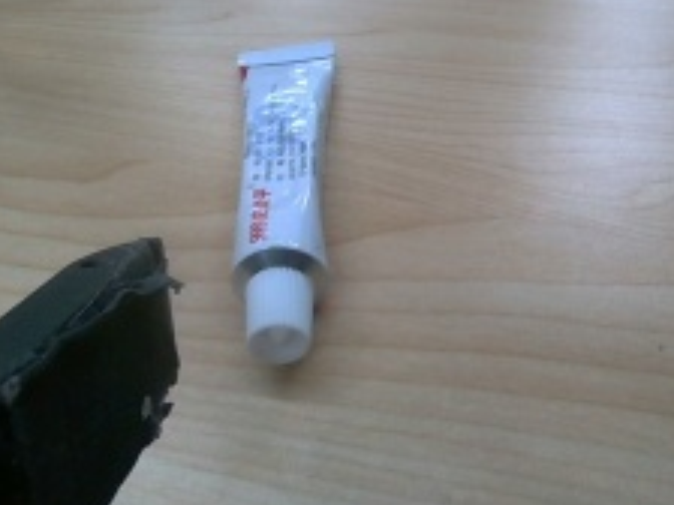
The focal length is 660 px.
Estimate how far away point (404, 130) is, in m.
0.210
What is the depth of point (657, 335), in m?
0.151
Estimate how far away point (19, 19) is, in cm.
27.5
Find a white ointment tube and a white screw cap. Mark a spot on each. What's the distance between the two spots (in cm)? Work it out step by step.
White ointment tube: at (287, 73), depth ~ 21.8 cm
White screw cap: at (278, 290), depth ~ 14.0 cm
Offset across the image ~ 6.7 cm
Depth offset = 21.8 - 14.0 = 7.8 cm
Straight-line distance = sqrt(offset across the image**2 + depth offset**2) = sqrt(6.7**2 + 7.8**2) = 10.3 cm
